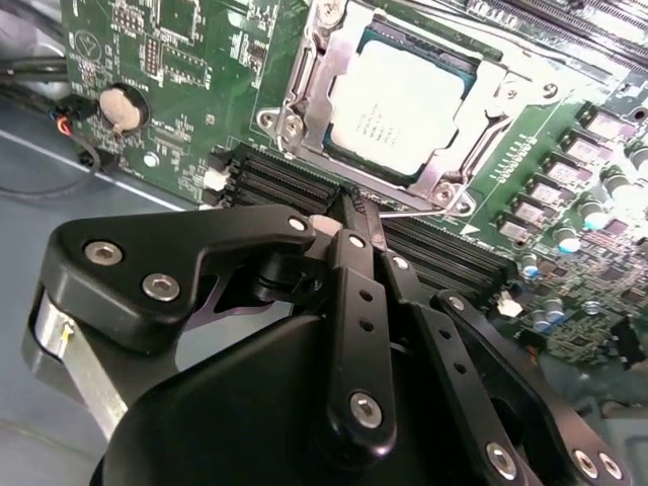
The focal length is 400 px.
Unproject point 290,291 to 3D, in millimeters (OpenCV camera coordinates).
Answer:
(-9, 14, 112)

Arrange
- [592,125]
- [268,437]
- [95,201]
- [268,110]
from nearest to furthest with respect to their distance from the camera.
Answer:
[268,437] → [592,125] → [268,110] → [95,201]

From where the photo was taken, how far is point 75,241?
0.071 meters

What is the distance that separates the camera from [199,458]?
53 mm

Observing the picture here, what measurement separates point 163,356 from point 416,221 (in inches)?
5.60

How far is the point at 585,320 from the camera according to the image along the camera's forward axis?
0.203m

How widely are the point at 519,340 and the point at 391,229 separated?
101 mm

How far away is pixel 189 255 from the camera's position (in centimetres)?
8.2

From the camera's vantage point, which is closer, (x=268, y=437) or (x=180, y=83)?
(x=268, y=437)

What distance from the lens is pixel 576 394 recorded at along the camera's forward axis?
209 mm

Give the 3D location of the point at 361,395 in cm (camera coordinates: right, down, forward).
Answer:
(0.6, 2.5, 6.5)

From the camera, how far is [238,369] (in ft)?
0.225

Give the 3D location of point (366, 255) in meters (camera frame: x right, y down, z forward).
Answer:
(0.012, 0.005, 0.115)

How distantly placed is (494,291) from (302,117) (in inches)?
4.75

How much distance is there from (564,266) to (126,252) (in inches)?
7.39

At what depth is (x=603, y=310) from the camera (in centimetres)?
19.6

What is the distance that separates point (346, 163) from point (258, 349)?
0.378 feet

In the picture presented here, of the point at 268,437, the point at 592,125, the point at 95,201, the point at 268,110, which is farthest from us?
the point at 95,201

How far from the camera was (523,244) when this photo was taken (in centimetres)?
18.4

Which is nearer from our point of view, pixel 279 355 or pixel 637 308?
pixel 279 355

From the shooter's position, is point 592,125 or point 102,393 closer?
point 102,393

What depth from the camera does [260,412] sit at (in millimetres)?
63
